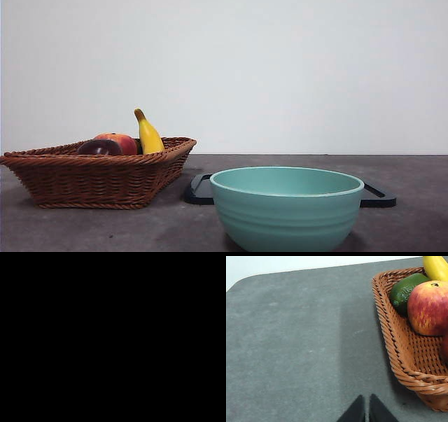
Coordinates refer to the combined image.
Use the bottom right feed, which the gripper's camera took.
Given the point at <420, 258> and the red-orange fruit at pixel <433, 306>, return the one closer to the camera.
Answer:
the red-orange fruit at pixel <433, 306>
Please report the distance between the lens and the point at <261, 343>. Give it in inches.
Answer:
16.7 in
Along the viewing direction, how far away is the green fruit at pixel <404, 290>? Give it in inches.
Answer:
15.1 in
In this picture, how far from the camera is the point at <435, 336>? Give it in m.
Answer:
0.347 m
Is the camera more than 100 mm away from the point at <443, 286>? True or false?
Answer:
true
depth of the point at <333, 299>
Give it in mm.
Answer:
534 mm
